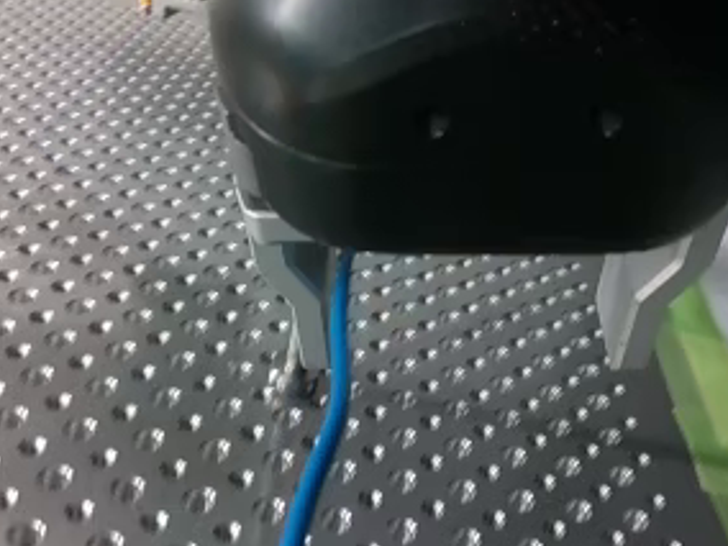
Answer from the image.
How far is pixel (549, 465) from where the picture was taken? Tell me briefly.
I'd say 26.6 centimetres.
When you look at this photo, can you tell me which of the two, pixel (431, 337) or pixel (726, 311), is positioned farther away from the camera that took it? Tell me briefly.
Pixel (726, 311) lies farther out.
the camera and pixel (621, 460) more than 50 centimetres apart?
no
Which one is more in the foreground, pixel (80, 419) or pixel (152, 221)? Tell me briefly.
Going with pixel (80, 419).
